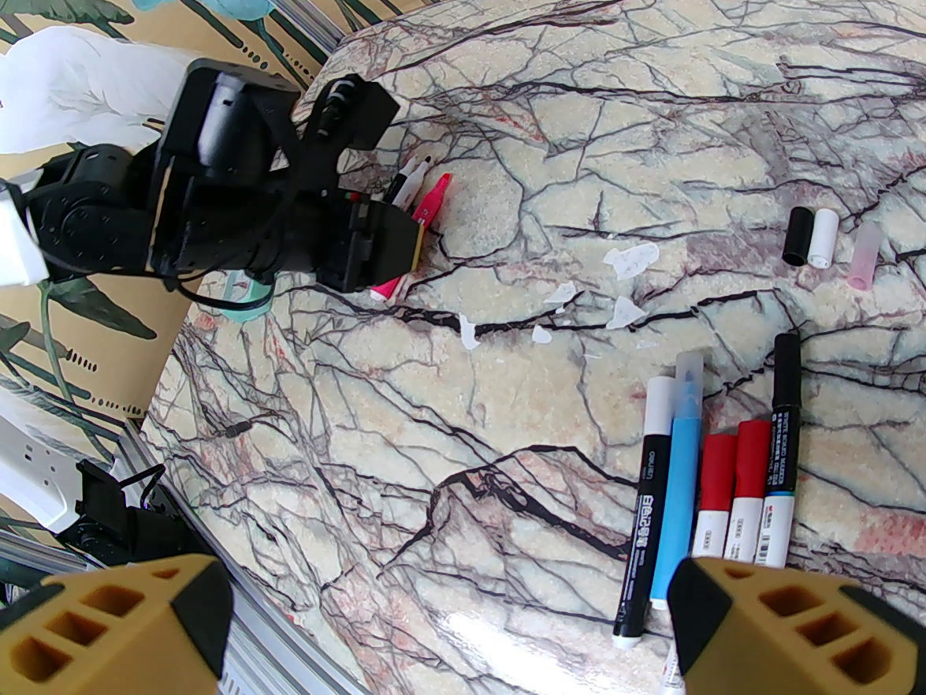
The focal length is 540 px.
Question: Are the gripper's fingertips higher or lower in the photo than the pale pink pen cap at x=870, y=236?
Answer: In the photo, the gripper's fingertips appear lower than the pale pink pen cap at x=870, y=236.

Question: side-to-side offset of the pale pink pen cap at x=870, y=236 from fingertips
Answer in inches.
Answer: Best guess: 8.7in right.

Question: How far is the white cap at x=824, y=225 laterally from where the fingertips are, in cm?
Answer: 19.9cm right, more or less.

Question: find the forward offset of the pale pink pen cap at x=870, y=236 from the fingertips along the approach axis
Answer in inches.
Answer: Roughly 5.8in.

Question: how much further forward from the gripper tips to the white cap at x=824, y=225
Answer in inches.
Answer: 6.5in forward.

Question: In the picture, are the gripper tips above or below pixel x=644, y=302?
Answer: In the picture, the gripper tips are below pixel x=644, y=302.

